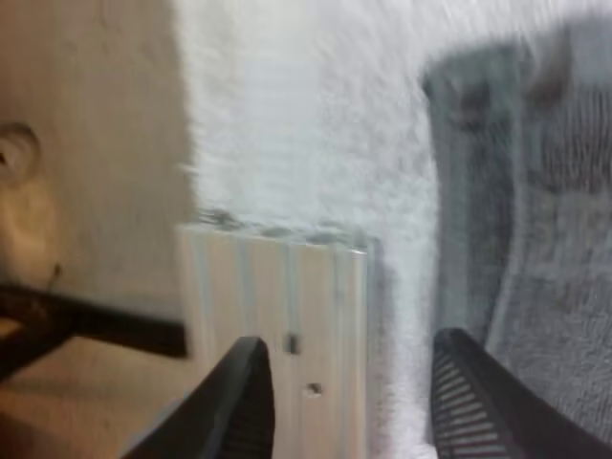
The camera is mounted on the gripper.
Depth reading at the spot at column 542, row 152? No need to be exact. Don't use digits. One hundred fifty-seven millimetres.
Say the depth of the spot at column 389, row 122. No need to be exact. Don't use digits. One hundred seventy-one millimetres.
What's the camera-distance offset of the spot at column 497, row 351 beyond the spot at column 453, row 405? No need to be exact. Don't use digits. Eighty-one millimetres.
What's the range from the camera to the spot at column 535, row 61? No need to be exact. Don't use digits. One hundred fifty-four millimetres.
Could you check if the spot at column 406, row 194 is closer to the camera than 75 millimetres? No.
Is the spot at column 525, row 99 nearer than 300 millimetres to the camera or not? Yes.
